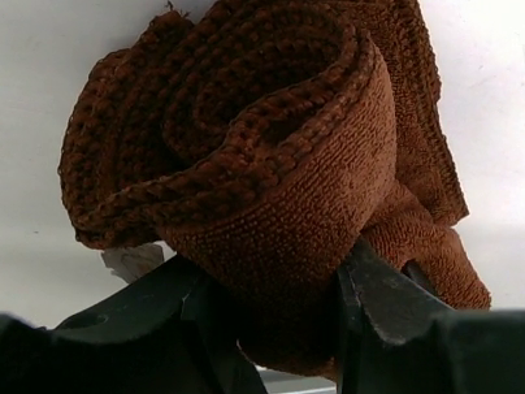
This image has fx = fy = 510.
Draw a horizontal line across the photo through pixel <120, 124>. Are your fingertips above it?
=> no
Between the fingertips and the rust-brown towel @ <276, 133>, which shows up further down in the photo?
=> the fingertips
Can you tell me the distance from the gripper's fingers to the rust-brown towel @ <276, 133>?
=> 5.6 cm
